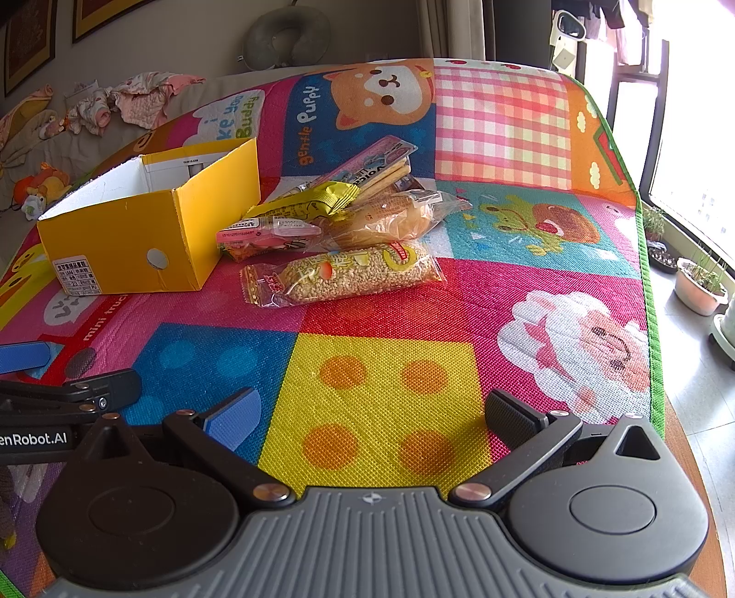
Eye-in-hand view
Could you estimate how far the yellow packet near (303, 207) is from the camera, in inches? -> Its depth is about 9.2 in.
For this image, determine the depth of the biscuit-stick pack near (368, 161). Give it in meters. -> About 0.287 m from the camera.
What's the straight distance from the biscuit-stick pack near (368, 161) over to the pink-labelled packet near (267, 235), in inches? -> Around 4.8 in, point to point.
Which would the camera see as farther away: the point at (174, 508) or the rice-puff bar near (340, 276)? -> The rice-puff bar near (340, 276) is more distant.
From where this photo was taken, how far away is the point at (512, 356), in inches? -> Maybe 7.3 in.
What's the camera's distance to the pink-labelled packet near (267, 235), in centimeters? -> About 22.4 cm from the camera.
